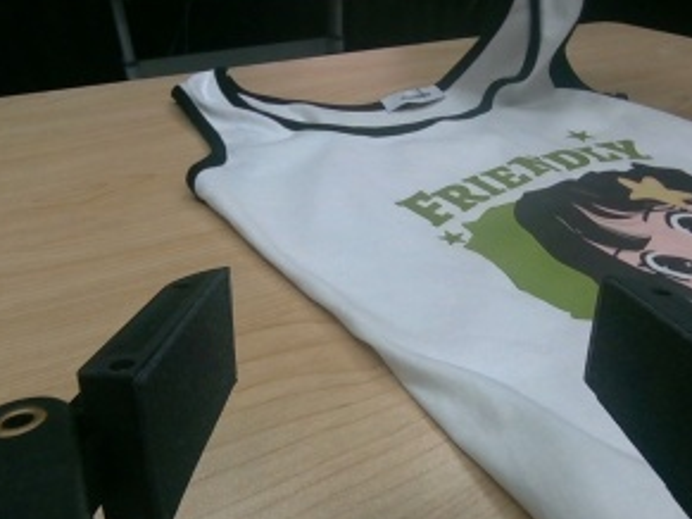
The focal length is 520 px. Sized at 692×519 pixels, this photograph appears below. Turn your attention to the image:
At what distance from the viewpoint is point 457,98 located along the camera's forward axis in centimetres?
38.8

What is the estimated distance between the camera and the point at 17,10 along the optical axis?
1.530m

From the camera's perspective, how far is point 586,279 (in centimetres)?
20.9

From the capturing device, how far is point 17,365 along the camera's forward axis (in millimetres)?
177

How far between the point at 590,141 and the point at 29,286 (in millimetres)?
320

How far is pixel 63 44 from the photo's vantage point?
1608 mm

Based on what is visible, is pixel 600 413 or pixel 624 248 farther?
pixel 624 248

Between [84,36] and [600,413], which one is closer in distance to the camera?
[600,413]

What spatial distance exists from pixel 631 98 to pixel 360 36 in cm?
162.3

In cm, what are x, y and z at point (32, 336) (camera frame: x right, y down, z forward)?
(-11.3, 2.8, 18.8)

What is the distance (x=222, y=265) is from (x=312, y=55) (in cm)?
180.6

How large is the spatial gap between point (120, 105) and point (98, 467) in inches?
14.90

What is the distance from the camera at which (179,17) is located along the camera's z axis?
66.72 inches

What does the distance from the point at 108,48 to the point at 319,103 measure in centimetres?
157.4

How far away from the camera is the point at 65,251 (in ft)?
0.765

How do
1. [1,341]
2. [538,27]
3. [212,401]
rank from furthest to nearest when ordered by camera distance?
[538,27] → [1,341] → [212,401]

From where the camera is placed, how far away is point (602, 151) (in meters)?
0.315

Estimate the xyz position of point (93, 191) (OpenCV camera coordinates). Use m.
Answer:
(-0.135, -0.036, 0.280)

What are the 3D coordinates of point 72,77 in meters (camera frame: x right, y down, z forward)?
(-0.870, -0.580, 1.665)

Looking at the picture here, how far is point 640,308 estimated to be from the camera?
3.27 inches

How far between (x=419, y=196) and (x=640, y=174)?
133 millimetres

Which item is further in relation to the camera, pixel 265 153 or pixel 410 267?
pixel 265 153

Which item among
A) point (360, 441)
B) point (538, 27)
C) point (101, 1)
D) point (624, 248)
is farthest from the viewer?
point (101, 1)
